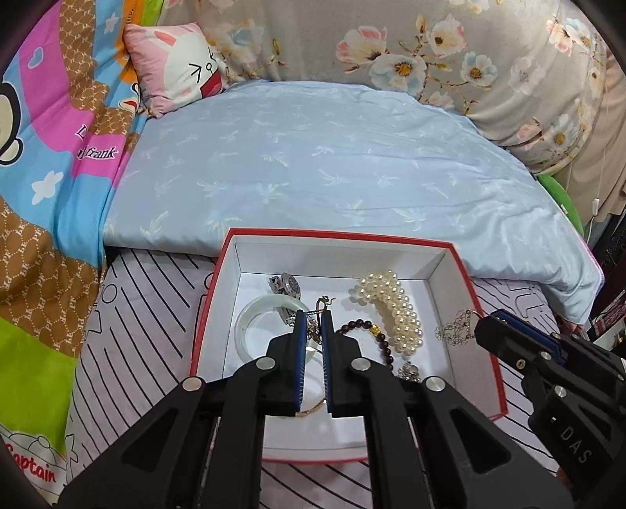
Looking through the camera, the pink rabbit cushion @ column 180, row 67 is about 46.4 cm away.
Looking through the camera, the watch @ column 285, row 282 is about 23.4 cm away.
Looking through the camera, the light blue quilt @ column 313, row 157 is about 37.2 cm away.
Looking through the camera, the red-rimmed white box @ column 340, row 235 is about 22.3 cm away.
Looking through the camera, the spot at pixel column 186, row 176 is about 30.4 cm away.
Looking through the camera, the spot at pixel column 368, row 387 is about 6.7 cm away.
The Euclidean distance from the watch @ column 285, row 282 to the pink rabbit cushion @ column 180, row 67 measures 71.9 cm.
